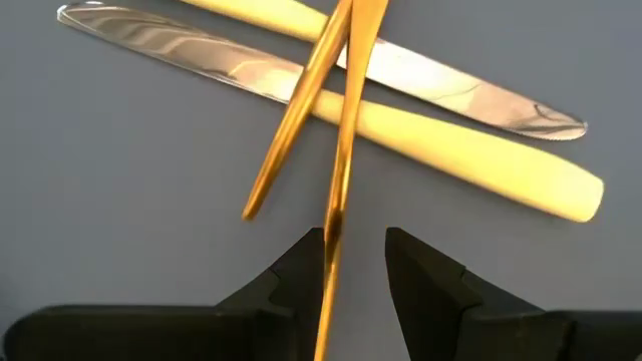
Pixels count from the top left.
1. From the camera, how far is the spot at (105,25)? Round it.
13 centimetres
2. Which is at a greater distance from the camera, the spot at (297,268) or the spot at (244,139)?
The spot at (244,139)
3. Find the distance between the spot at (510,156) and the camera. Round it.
12 centimetres
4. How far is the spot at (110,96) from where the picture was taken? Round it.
13 centimetres
